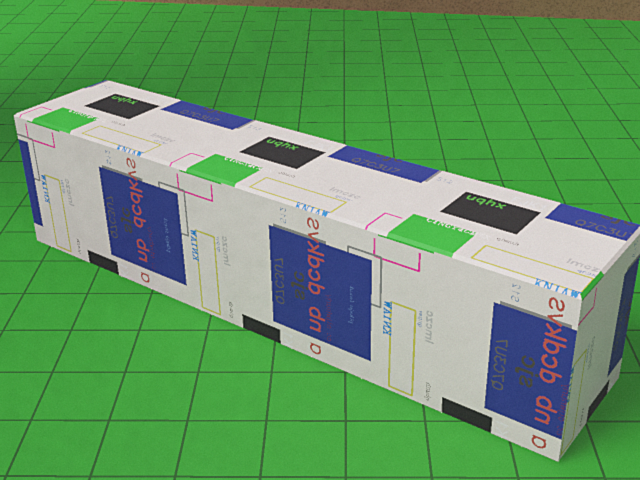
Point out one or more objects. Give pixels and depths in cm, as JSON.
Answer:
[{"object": "box", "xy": [344, 255], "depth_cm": 23.2}]

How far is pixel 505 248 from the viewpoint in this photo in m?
0.214

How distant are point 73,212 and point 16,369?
0.061 metres

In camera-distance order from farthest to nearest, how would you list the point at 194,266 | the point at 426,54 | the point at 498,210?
the point at 426,54, the point at 194,266, the point at 498,210

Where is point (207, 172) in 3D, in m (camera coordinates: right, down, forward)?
(-0.031, -0.018, 0.252)

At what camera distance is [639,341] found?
260 mm

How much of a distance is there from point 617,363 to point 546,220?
0.147 ft

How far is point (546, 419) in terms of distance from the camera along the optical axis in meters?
0.215

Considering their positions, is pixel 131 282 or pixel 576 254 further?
pixel 131 282

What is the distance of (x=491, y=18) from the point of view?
54.4 centimetres

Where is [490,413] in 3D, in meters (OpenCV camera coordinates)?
(0.041, 0.042, 0.224)

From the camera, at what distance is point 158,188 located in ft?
0.870

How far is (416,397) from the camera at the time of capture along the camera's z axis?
23.7 cm

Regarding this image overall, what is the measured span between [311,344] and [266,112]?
0.187 meters

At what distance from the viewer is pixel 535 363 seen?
21.0 centimetres

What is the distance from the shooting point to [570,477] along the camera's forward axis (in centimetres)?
21.4

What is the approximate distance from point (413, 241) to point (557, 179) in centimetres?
15.3

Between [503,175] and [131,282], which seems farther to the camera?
[503,175]
